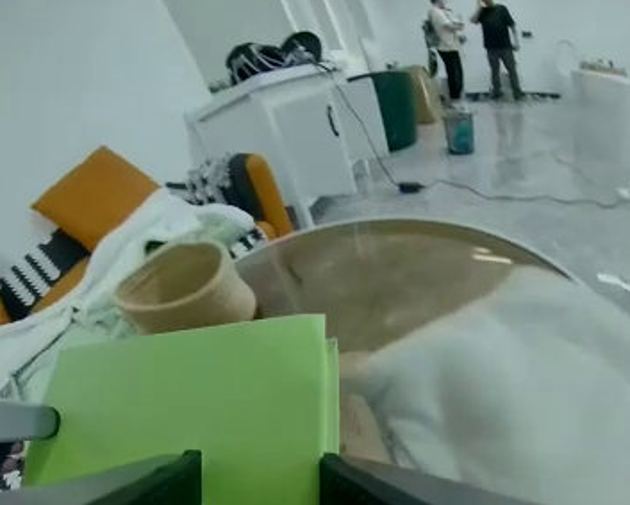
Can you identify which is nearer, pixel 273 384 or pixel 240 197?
pixel 273 384

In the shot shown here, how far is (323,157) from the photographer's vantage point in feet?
3.993

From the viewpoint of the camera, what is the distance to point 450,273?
1.142 ft

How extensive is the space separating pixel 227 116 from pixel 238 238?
796 millimetres

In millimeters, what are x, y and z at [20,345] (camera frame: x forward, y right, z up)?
(455, -829, -208)

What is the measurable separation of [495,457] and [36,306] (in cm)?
117.9

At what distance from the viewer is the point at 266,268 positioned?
43.7 cm

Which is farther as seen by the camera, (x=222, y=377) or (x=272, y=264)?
(x=272, y=264)

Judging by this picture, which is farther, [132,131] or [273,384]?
[132,131]

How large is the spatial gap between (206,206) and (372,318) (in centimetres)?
71.0

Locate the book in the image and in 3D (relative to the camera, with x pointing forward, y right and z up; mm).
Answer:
(202, 398), at (106, -52, -68)

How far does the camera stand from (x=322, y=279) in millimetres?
395

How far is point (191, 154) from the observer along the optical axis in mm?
1356

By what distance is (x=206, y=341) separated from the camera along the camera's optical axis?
4.96 inches

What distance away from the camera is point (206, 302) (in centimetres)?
24.8

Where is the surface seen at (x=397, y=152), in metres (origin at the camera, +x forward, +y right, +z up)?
(2.406, 0.716, 0.877)

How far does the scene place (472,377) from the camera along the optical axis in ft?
0.421

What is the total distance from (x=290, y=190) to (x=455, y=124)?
150.4 centimetres
